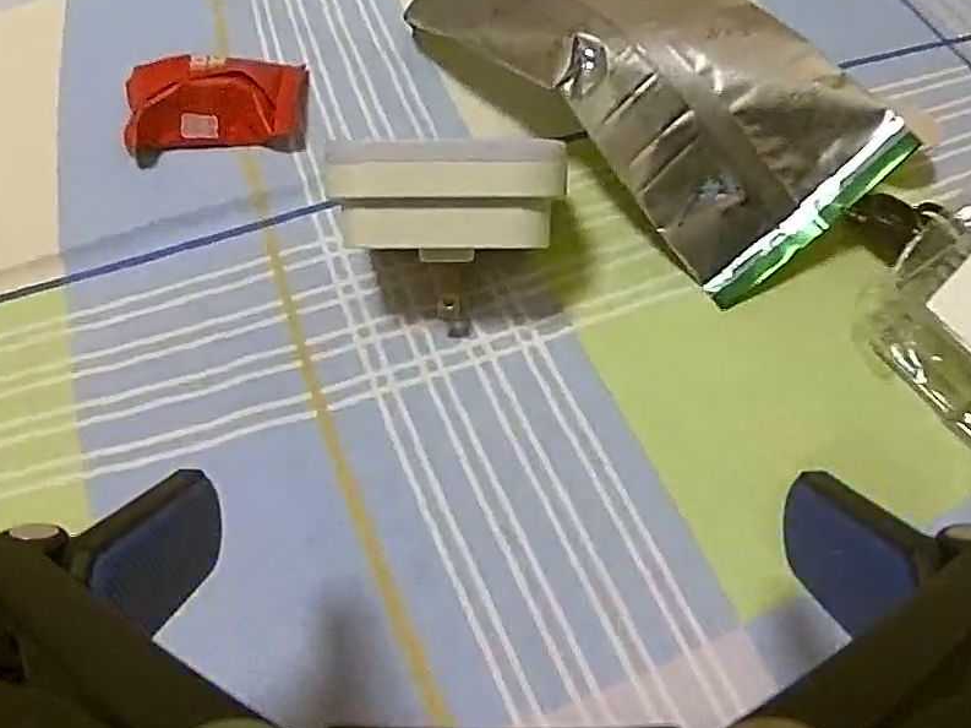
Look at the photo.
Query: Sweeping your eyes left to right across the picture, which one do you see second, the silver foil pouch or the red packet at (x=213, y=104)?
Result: the silver foil pouch
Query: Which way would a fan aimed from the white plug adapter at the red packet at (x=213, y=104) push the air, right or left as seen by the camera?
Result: left
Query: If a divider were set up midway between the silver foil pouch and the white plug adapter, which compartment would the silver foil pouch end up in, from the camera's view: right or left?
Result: right
